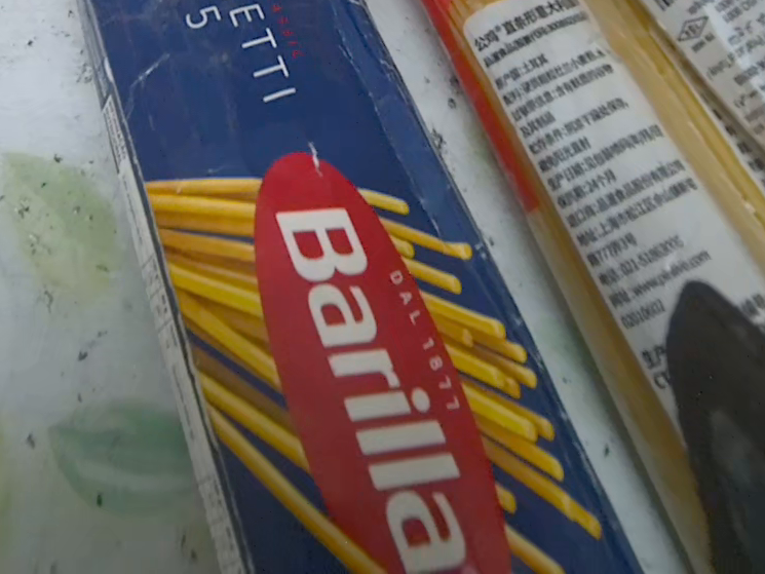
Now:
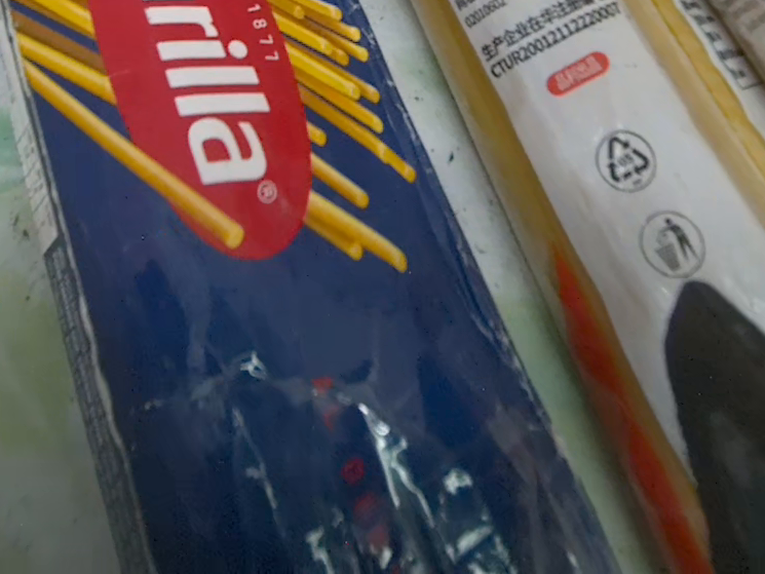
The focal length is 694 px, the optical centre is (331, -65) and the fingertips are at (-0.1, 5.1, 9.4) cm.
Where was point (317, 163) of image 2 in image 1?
[512, 536]
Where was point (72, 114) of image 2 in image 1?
[267, 479]
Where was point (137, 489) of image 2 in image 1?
out of view
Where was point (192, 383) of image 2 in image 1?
out of view
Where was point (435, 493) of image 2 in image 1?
out of view
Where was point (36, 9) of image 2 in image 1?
[217, 349]
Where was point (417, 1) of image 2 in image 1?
[559, 276]
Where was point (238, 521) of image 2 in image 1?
out of view
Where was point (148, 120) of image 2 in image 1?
[346, 496]
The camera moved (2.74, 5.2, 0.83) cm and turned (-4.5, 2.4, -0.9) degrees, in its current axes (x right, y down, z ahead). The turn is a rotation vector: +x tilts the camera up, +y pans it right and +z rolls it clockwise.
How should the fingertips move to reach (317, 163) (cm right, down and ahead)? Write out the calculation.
Same point in image 1: (512, 536)
Lens distortion: small
With the camera's turn undone = (512, 536) rotated by (4.5, -2.4, 0.9) degrees = (463, 444)
Shift in y = 444 - 163 = 281 px
Pixels from centre = 444 - (-65) = 509 px
Depth = (focal length * move down - pixels from centre * move ahead) / shift = (694 * 5.2 - 509 * 0.83) / 281 = (3608.8 - 422.47) / 281 = 3186.33 / 281 = 11.3 cm
Right of the camera ≈ -0.2 cm
Down from the camera ≈ 3.5 cm
Offset = (right, down, depth) - fingertips = (-0.2, 3.5, 11.3) - (-0.1, 5.1, 9.4) = (-0.1, -1.6, 1.9) cm
Would the fingertips close on that exact spot? no
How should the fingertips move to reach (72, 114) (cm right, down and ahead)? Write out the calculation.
Same point in image 1: (267, 479)
Lens distortion: small
With the camera's turn undone = (267, 479) rotated by (4.5, -2.4, 0.9) degrees = (234, 397)
Shift in y = 397 - 114 = 283 px
Pixels from centre = 397 - (-65) = 462 px
Depth = (focal length * move down - pixels from centre * move ahead) / shift = (694 * 5.2 - 462 * 0.83) / 283 = (3608.8 - 383.46) / 283 = 3225.34 / 283 = 11.4 cm
Right of the camera ≈ -4.2 cm
Down from the camera ≈ 2.7 cm
Offset = (right, down, depth) - fingertips = (-4.2, 2.7, 11.4) - (-0.1, 5.1, 9.4) = (-4.1, -2.4, 2.0) cm
Would the fingertips close on that exact spot? no
